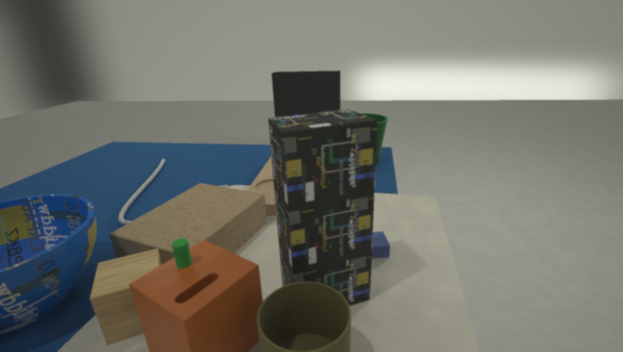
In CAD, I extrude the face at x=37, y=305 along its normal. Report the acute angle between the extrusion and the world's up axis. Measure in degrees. 56 degrees
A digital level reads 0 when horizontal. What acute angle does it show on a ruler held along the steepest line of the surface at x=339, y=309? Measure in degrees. 90 degrees
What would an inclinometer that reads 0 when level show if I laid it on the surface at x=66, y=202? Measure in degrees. 85 degrees
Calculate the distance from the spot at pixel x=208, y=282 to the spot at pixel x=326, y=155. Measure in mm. 119 mm
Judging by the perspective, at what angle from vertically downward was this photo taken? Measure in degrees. 67 degrees
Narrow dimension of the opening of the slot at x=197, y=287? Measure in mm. 9 mm
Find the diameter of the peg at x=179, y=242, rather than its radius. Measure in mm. 11 mm
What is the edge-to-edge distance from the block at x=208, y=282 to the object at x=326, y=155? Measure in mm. 25 mm
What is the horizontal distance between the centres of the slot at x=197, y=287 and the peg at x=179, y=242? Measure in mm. 31 mm
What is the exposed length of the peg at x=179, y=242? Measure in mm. 18 mm
